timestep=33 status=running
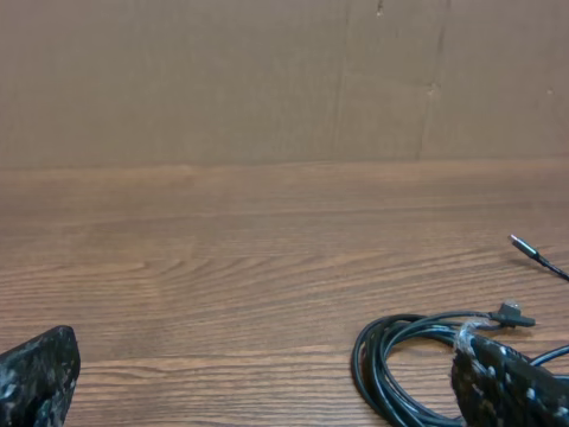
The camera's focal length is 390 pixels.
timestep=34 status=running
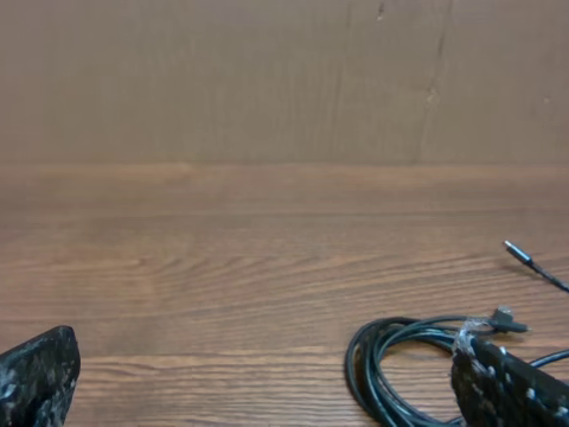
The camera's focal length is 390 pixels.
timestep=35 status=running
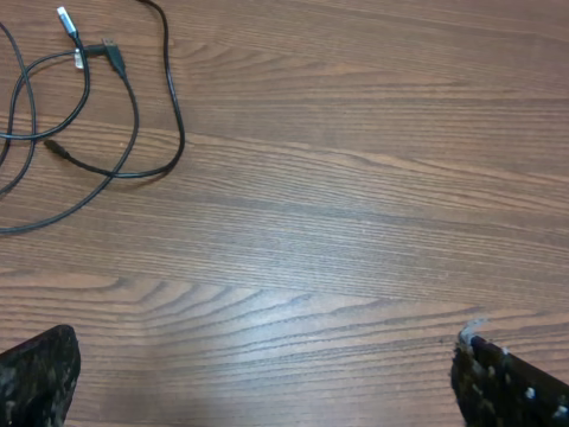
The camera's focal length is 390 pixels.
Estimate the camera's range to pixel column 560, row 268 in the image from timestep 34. Roughly 417 mm.
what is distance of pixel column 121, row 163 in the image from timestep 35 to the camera Close to 388 mm.
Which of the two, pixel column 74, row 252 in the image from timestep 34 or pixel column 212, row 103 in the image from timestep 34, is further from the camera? pixel column 212, row 103 in the image from timestep 34
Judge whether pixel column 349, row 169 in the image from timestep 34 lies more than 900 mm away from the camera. no
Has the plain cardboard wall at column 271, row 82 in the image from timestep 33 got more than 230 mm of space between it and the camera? yes
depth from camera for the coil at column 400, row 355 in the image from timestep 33 The camera is 301 mm from the coil at column 400, row 355 in the image from timestep 33.
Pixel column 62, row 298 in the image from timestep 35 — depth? Roughly 340 mm.
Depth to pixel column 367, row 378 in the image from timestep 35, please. About 362 mm from the camera.
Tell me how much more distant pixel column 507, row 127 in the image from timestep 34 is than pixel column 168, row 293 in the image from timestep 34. Pixel column 507, row 127 in the image from timestep 34 sits 294 mm further back.
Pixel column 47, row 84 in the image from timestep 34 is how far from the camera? Roughly 534 mm.
